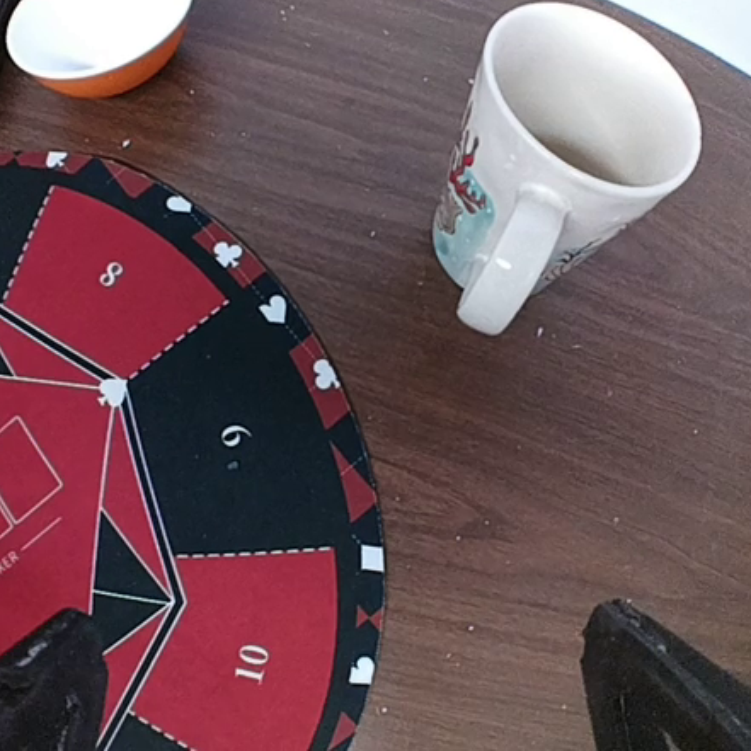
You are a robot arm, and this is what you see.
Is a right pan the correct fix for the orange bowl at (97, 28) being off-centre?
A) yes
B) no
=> B
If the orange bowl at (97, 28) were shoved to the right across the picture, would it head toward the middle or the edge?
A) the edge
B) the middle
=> B
